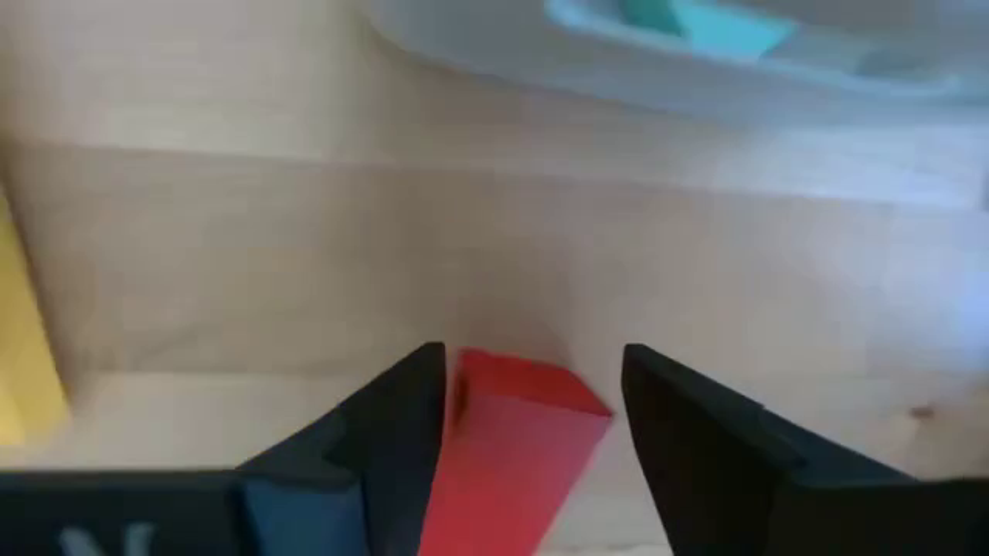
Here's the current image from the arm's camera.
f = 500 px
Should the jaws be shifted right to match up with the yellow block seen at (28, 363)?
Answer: No
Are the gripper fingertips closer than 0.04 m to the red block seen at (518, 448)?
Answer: Yes
